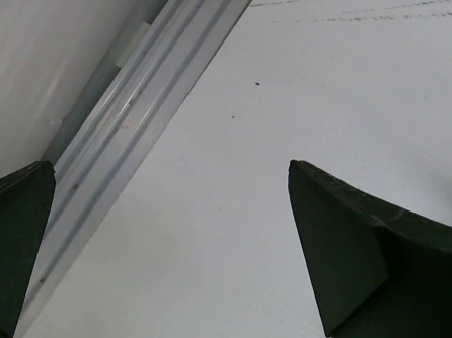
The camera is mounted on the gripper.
**How far are you from the metal rail located at x=160, y=80? Measure from the fingertips.**
351 mm

